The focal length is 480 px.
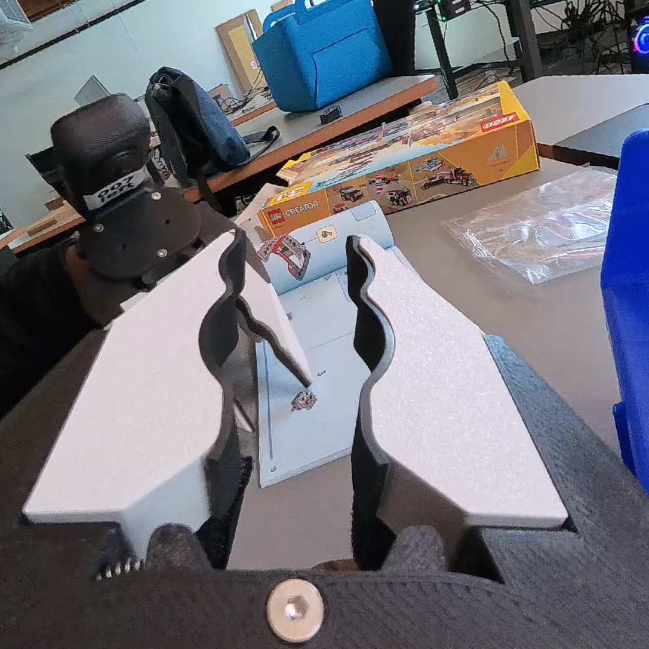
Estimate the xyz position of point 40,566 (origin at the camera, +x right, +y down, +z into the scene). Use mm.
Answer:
(-34, 28, 58)

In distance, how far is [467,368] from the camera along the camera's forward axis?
0.090 m

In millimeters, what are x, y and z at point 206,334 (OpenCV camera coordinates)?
(-24, 2, 95)

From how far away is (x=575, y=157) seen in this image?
43.0 centimetres

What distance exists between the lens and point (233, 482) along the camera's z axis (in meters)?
0.081

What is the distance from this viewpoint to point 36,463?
0.068 meters

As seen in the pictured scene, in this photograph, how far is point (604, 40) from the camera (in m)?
2.387

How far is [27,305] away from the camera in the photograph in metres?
0.347

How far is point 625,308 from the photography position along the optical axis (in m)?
0.170

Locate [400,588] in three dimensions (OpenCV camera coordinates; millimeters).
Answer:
(8, 28, 56)

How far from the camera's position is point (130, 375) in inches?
3.26

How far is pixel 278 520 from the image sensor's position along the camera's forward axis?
218 millimetres
